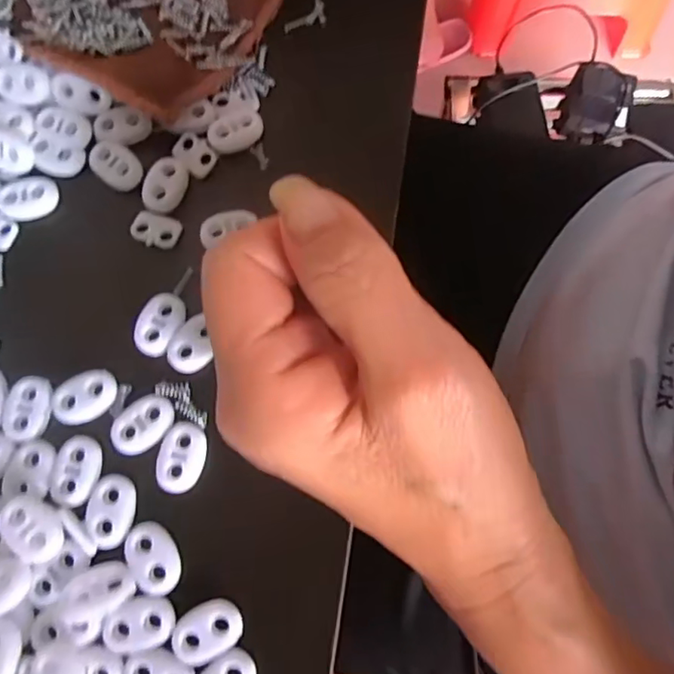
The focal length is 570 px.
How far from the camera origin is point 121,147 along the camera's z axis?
0.229 meters

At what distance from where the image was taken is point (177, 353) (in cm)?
20.7

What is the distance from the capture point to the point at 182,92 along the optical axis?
0.750 ft

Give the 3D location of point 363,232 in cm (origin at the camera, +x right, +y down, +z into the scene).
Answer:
(0.6, -2.5, 13.6)

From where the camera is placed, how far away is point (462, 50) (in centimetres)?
114.2

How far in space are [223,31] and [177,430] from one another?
0.553ft

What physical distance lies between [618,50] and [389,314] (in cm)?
123.6

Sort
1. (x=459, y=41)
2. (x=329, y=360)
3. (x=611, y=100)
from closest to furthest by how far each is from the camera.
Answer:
(x=329, y=360)
(x=611, y=100)
(x=459, y=41)

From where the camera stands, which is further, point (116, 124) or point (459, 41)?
point (459, 41)

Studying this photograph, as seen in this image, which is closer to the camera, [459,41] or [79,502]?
[79,502]

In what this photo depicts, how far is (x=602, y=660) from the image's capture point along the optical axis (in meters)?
0.147

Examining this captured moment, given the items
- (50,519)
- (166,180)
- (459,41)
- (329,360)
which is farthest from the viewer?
(459,41)

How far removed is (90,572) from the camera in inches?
7.40

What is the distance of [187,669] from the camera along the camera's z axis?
7.14 inches

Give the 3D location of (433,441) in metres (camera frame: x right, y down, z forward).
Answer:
(0.022, 0.024, 0.130)

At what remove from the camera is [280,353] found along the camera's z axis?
13.4 cm

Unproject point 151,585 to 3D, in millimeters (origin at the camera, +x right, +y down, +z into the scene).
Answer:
(-60, 81, 187)

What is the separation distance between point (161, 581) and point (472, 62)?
119.1 cm

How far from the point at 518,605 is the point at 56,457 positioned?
0.509 feet

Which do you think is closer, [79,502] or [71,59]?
[79,502]

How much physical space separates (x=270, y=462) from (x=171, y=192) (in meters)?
0.132

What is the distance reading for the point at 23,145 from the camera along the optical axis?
22.5 cm

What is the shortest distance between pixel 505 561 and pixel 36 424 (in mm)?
161
